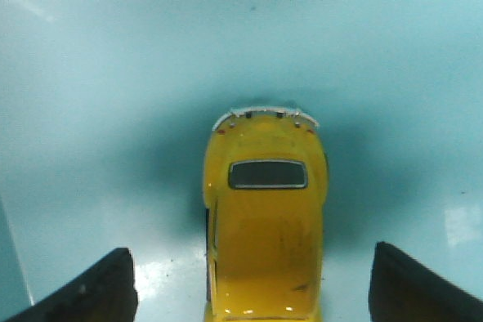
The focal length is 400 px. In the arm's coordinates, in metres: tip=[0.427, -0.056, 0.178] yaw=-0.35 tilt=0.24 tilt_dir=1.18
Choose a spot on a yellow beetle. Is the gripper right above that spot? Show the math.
Yellow beetle: at (263, 254)
Spot straight below the gripper: (249, 286)
Error right in the image ≈ 0.004 m
Error up in the image ≈ 0.010 m
Image right, in the arm's axes = (cos(yaw), sin(yaw)) = (cos(-0.35), sin(-0.35)) = (0.939, -0.343)
Image up, in the arm's axes = (-sin(yaw), cos(yaw)) = (0.343, 0.939)
Move = error right × image right + error up × image up = 0.004 × (0.939, -0.343) + 0.010 × (0.343, 0.939) = (0.007, 0.008) m
Goal = tip + move = (0.427, -0.056) + (0.007, 0.008) = (0.434, -0.048) m
Distance to move = √(0.007² + 0.008²) = 0.011 m
Lined up (within 0.02 m)? 0.011 < 0.02, so yes
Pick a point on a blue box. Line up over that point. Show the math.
Blue box: at (112, 99)
Spot straight below the gripper: (249, 286)
Error right in the image ≈ -0.053 m
Error up in the image ≈ 0.057 m
Image right, in the arm's axes = (cos(yaw), sin(yaw)) = (cos(-0.35), sin(-0.35)) = (0.939, -0.343)
Image up, in the arm's axes = (-sin(yaw), cos(yaw)) = (0.343, 0.939)
Move = error right × image right + error up × image up = -0.053 × (0.939, -0.343) + 0.057 × (0.343, 0.939) = (-0.030, 0.072) m
Goal = tip + move = (0.427, -0.056) + (-0.030, 0.072) = (0.397, 0.016) m
Distance to move = √((-0.030)² + 0.072²) = 0.078 m
Already lined up (within 0.02 m)? 0.078 ≥ 0.02, so no
